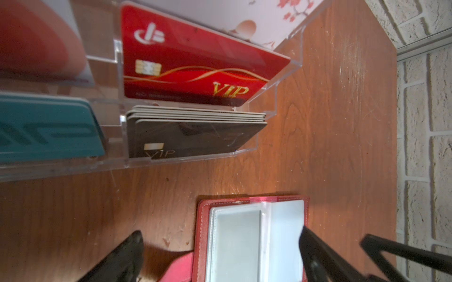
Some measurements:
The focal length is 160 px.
Rotate the picture 90 degrees clockwise. Does the red VIP card at column 195, row 68 end up below or above the teal card at column 49, row 127?
below

Sliding the teal card at column 49, row 127 straight sideways in the image until it meets the red VIP card at column 195, row 68, which direction would it travel: right or left?
right

